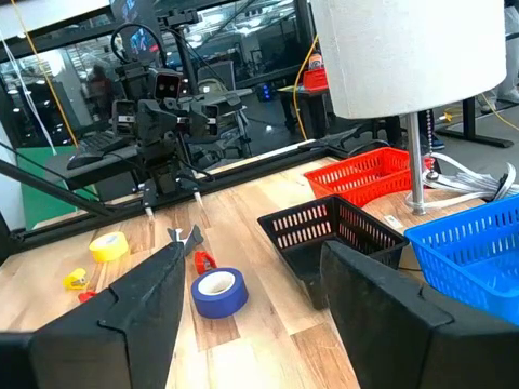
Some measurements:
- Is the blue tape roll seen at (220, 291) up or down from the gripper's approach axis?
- down
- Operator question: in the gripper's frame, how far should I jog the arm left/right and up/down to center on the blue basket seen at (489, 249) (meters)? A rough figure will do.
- right: 0.25 m, down: 0.11 m
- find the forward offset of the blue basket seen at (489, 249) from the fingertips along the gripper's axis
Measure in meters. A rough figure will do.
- 0.21 m
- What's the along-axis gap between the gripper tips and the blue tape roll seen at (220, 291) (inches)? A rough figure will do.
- 9 in
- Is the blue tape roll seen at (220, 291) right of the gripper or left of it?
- left
